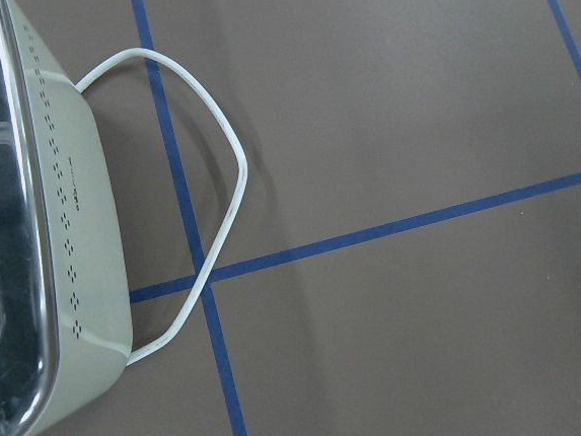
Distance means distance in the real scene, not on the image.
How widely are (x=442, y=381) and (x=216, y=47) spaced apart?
353 mm

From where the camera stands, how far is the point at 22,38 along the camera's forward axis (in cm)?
24.1

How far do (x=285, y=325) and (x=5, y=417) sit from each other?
22.1 centimetres

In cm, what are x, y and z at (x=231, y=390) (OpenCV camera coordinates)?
(-4.6, 13.7, 37.5)

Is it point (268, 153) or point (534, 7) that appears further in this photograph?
point (534, 7)

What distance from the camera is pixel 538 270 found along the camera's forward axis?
418 mm

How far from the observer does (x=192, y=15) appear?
16.96 inches

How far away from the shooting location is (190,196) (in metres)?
0.400

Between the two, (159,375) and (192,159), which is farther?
(192,159)

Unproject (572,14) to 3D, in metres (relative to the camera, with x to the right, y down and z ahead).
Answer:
(0.288, -0.208, 0.472)

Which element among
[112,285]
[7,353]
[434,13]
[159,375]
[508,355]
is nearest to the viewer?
[7,353]

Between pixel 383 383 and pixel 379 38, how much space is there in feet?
1.028

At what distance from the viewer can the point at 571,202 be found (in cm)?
43.4

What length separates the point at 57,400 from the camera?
22.3 centimetres

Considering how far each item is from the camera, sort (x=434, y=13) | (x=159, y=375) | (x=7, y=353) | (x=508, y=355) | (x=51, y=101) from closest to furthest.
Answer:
1. (x=7, y=353)
2. (x=51, y=101)
3. (x=159, y=375)
4. (x=508, y=355)
5. (x=434, y=13)

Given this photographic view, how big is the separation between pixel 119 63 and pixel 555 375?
46.6 cm

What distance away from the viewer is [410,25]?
1.481 feet

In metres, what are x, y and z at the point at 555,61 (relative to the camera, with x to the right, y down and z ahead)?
(0.262, -0.155, 0.460)

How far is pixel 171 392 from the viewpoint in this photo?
371 millimetres

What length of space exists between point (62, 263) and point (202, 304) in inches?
6.72

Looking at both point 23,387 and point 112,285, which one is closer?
point 23,387

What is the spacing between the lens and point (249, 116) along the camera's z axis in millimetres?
419

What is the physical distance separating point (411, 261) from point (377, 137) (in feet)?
0.378
